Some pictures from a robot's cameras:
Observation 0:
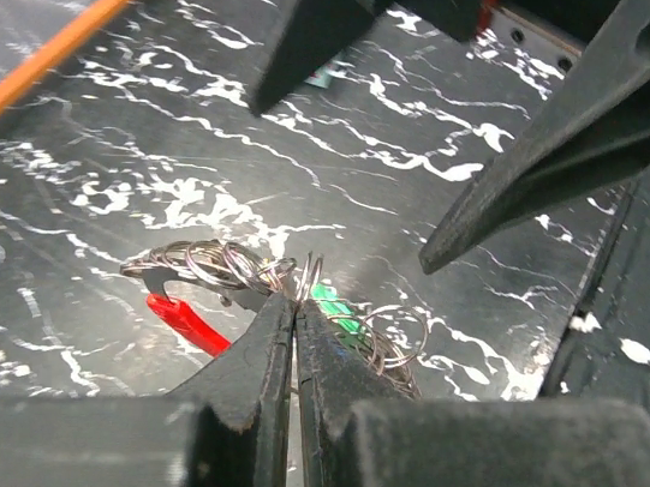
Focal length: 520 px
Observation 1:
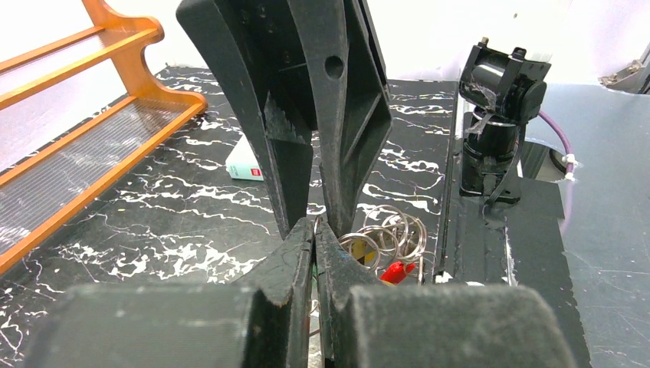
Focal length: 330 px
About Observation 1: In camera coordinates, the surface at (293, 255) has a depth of 3.9 in.
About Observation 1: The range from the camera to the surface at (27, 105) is 23.6 in.
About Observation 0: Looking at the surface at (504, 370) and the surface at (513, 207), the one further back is the surface at (504, 370).
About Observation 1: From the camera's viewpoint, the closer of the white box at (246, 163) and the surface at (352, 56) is the surface at (352, 56).
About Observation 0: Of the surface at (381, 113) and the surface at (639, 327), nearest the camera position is the surface at (639, 327).
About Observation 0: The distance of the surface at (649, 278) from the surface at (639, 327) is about 1.5 in.
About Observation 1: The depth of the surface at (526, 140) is 19.4 in.
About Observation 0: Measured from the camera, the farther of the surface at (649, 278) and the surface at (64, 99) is the surface at (64, 99).
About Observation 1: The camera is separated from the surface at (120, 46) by 19.6 in.
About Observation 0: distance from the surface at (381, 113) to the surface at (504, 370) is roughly 8.5 in
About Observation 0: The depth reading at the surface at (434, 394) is 12.3 in.
